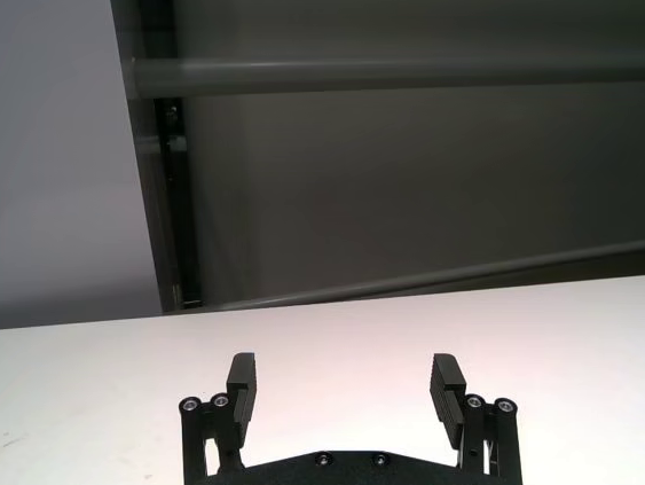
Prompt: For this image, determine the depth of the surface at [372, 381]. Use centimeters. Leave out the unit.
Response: 34.3

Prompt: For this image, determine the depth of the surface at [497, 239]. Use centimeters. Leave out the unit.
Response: 104.8

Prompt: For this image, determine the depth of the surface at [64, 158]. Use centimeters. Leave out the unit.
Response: 42.5

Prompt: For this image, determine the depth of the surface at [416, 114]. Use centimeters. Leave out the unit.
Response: 88.9

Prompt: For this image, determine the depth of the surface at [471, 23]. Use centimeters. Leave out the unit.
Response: 87.8

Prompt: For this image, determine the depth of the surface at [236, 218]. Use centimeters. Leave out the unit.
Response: 86.0

